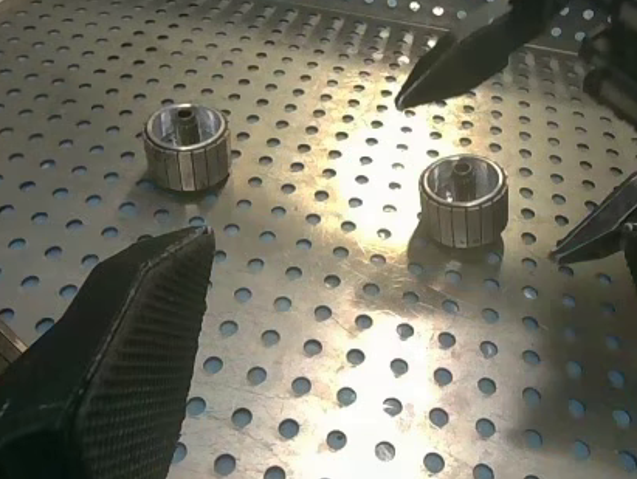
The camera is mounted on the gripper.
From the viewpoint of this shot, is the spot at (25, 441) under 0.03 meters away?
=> nope
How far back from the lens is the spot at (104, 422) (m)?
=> around 0.067 meters
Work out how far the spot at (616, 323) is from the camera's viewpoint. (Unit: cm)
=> around 22.8 centimeters
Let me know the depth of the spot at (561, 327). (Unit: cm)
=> around 22.8 centimeters
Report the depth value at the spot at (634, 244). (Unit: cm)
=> around 9.9 centimeters
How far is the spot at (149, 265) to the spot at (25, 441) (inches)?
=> around 1.1 inches
